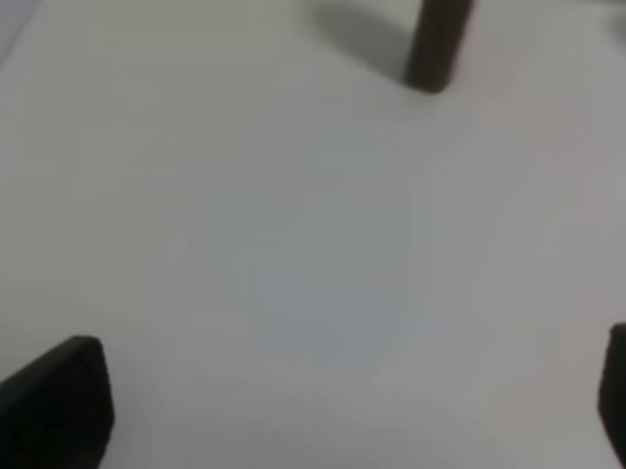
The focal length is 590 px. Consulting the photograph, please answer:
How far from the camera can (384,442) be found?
325 millimetres

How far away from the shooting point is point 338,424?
1.080ft

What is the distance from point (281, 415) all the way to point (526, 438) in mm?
137

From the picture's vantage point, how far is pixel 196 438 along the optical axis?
31.9 cm

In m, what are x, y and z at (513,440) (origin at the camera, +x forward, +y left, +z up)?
(0.331, -0.111, -0.115)

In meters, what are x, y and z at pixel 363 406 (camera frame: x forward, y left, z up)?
(0.336, -0.029, -0.099)

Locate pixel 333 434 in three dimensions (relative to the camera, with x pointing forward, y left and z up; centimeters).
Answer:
(32.6, -1.2, -11.1)

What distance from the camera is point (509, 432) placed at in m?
0.33

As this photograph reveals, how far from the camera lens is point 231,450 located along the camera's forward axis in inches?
12.44

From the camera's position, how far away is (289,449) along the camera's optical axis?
1.046 feet

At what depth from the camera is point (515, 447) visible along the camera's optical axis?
1.080 ft

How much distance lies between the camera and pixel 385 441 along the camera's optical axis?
326 mm

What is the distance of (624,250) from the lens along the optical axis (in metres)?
0.42

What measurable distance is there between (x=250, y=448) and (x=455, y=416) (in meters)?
0.12
